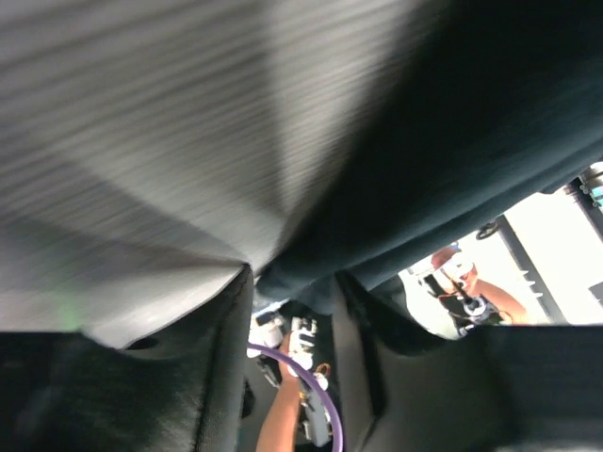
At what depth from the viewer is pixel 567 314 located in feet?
9.520

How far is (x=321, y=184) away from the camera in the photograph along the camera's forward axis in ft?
0.288

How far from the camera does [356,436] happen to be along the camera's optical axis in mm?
89

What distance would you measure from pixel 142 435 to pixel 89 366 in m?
0.018

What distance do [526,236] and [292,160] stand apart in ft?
12.158

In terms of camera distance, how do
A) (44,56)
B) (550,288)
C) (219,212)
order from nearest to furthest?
1. (44,56)
2. (219,212)
3. (550,288)

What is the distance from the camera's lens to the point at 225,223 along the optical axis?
7.6 centimetres

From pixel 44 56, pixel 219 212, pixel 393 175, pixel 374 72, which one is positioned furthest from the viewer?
pixel 393 175

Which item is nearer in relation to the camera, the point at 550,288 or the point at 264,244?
the point at 264,244

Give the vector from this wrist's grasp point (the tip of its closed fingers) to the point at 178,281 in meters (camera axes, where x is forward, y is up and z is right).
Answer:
(-0.041, 0.003, -0.033)

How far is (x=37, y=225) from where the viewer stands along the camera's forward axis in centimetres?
4.1

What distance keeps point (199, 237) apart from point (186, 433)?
0.036m

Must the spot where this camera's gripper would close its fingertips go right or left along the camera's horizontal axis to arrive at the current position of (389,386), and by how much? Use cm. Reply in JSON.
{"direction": "right", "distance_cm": 1.7}

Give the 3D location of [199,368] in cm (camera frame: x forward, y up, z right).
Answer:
(6.6, -2.5, -1.8)

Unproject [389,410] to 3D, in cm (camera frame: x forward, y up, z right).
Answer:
(6.1, -3.0, 1.5)

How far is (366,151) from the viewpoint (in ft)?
0.266

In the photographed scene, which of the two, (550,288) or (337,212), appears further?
(550,288)

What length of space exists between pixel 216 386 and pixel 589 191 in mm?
4257

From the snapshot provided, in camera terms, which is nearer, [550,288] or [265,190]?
[265,190]

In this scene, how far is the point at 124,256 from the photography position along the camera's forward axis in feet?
0.210

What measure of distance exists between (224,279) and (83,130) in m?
0.126

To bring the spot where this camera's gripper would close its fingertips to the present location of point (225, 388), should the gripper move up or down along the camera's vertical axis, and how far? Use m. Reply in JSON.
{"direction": "down", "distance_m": 0.021}

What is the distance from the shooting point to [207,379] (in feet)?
0.233

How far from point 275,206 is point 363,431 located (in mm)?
54

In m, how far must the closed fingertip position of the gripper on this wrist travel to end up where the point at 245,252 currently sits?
0.032

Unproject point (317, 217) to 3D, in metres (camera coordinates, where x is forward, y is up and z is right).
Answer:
(0.125, 0.004, 0.005)

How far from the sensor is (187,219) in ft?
0.202
